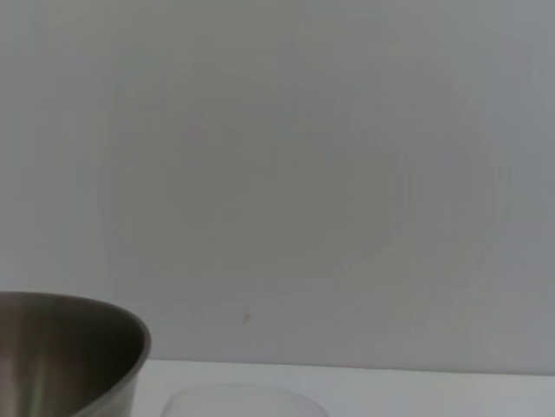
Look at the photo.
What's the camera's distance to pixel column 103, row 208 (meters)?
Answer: approximately 0.420 m
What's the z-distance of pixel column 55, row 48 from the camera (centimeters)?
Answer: approximately 39.5 cm
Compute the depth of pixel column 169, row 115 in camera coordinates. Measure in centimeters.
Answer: approximately 40.0 cm
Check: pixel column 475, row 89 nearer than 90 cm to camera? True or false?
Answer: true
